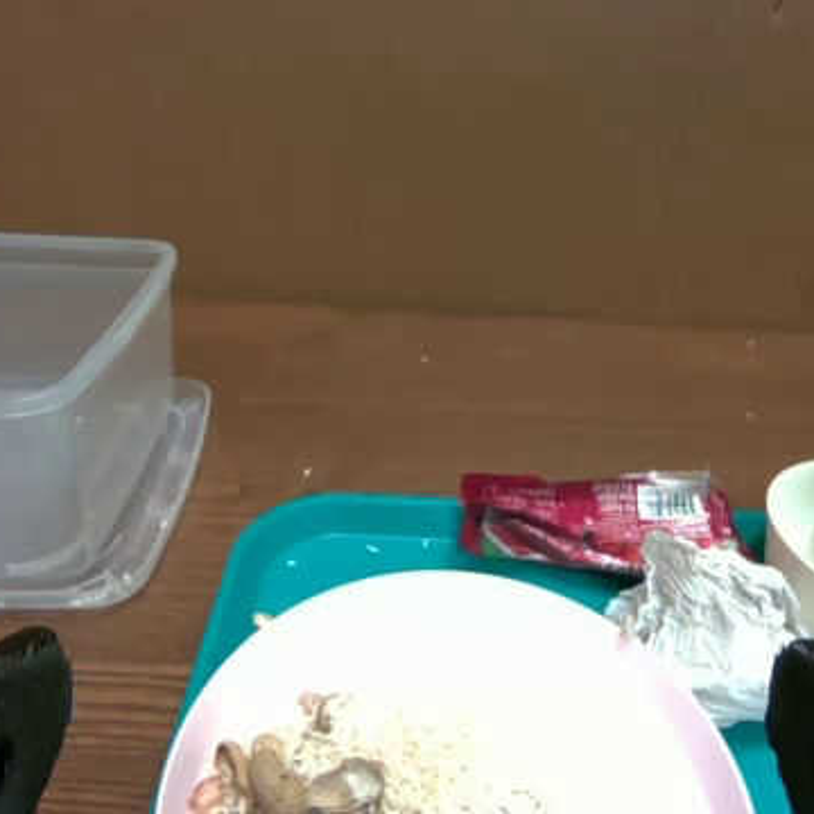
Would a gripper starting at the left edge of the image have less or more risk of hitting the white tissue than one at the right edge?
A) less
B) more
A)
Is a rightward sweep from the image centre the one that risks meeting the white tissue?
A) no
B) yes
B)
